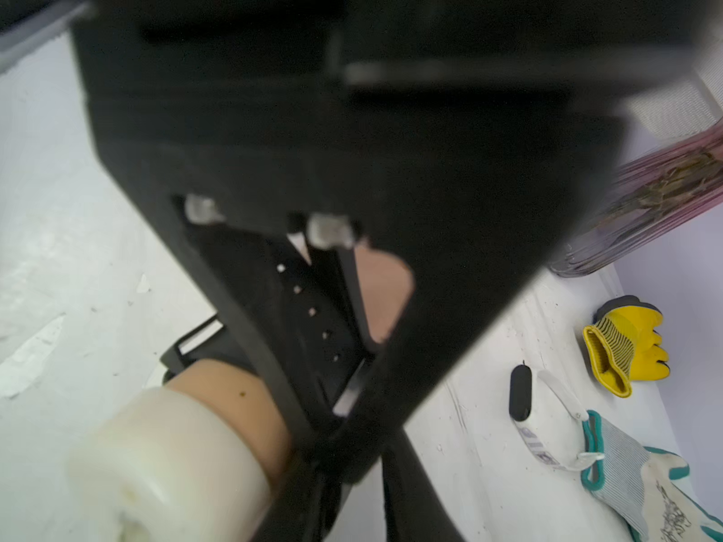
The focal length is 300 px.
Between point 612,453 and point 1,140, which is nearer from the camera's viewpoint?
point 1,140

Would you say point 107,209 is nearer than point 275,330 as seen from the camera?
No

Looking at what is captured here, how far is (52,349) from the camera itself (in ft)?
0.39

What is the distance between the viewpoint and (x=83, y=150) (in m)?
0.15

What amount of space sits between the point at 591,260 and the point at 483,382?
0.23 m

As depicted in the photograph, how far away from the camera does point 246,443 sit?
67mm

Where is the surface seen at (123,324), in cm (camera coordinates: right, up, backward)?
(-10.9, -2.2, -13.6)

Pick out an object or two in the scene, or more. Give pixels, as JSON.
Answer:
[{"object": "black watch strap", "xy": [309, 319]}]

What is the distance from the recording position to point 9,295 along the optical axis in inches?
4.66

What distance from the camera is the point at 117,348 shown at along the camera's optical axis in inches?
5.17

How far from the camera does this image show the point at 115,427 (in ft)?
0.20

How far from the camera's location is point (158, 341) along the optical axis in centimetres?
14.0

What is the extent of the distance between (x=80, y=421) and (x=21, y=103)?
149 mm

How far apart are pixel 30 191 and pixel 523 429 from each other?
1.104 ft

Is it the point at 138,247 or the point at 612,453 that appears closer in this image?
the point at 138,247

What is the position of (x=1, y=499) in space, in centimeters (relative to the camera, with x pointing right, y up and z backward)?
(-12.2, -7.2, -10.0)

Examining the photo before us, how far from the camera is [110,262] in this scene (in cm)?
14.1

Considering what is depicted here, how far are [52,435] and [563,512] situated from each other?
0.33m
